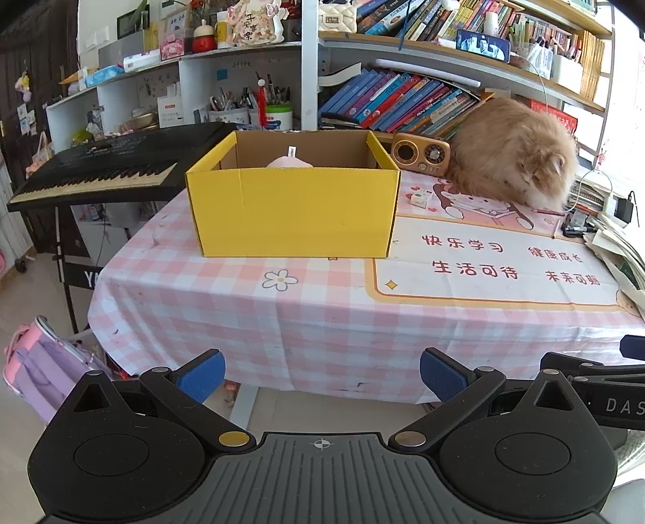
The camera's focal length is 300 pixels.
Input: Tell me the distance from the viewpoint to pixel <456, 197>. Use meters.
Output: 0.547 metres.
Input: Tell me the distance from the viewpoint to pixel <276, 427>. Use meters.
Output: 0.902 metres.
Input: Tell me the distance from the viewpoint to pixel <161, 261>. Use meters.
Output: 0.362 metres.
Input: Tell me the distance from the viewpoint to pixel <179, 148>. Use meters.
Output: 0.650 metres.
